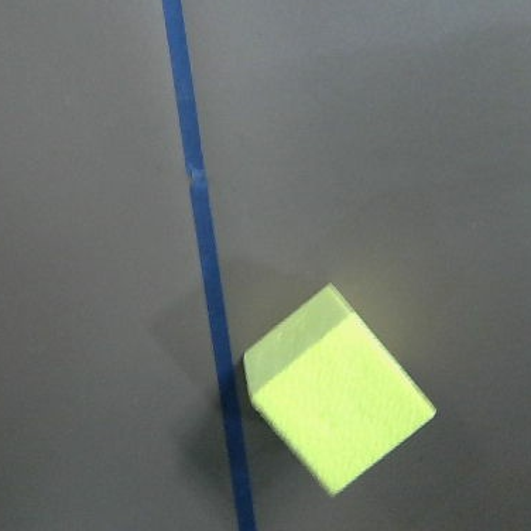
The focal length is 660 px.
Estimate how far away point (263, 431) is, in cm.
35.7
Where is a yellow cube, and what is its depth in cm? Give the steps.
Location: (328, 386)
Edge pixels: (277, 325), (385, 456)
Apparent size = √((385 − 277)² + (456 − 325)²) = 170 px
True size ≈ 8.2 cm
Distance from the camera = focal length × true size / apparent size = 660 × 8.2 / 170 = 31.8 cm
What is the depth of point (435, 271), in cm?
34.8
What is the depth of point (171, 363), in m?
0.355
